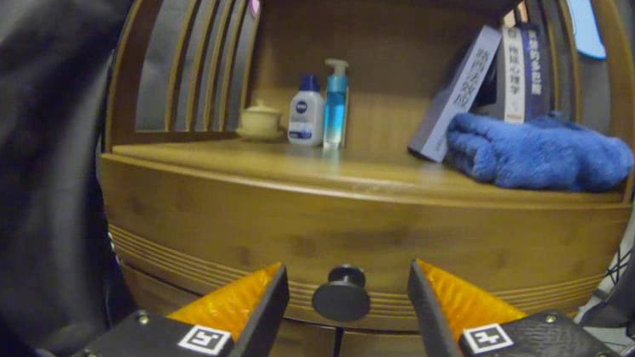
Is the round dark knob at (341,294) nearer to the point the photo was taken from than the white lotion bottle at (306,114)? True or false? true
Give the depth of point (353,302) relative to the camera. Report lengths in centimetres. about 15.1 centimetres
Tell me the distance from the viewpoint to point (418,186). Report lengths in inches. about 7.3 inches
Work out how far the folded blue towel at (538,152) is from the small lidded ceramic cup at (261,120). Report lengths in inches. about 16.4 inches
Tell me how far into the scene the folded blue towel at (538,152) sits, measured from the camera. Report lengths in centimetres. about 15.9 centimetres
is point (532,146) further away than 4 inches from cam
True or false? true
